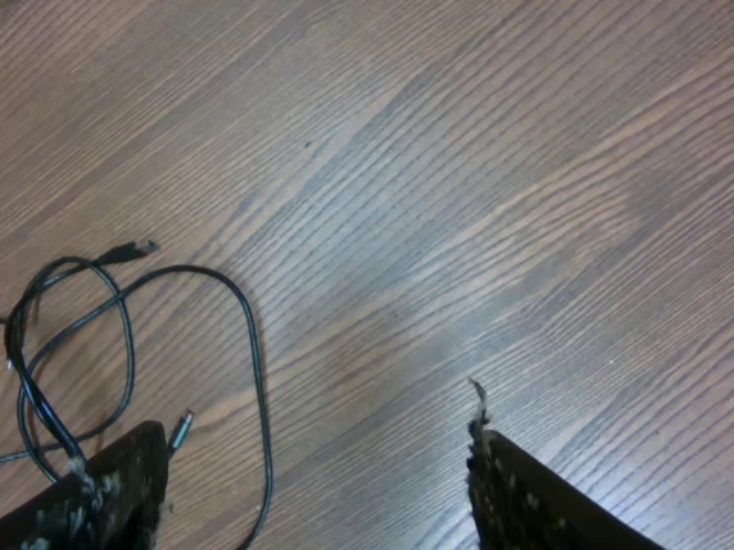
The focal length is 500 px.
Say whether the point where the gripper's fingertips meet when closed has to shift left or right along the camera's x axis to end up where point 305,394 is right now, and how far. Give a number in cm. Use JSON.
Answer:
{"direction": "left", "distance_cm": 3.9}

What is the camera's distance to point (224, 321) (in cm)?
38.0

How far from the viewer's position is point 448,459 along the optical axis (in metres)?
0.38

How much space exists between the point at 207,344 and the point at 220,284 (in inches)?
1.88

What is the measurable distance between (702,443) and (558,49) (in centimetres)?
31.1

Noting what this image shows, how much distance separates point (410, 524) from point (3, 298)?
370mm

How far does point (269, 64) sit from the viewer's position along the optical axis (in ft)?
1.27

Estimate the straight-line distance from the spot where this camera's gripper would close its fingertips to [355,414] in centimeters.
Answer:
29.3

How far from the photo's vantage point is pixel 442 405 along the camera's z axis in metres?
0.38

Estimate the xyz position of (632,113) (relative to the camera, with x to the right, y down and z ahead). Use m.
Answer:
(0.198, -0.121, 0.388)

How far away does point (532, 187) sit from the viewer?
385 millimetres

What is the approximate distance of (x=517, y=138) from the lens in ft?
1.27

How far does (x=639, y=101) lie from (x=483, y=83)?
116 mm

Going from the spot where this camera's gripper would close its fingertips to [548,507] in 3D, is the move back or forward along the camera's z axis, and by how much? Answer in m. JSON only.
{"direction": "back", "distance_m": 0.028}

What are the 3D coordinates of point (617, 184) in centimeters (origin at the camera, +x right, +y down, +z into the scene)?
(18.6, -6.8, 38.6)

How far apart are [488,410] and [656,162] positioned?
0.22m

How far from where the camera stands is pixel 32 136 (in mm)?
385

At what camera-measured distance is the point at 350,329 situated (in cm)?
38.1

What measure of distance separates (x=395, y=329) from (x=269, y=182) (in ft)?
0.49

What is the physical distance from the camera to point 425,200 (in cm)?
38.5

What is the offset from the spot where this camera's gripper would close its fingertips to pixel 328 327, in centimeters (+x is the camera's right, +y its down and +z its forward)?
(-2.2, 0.7, 28.6)

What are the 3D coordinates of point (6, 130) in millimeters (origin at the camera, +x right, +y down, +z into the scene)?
(-298, -120, 385)
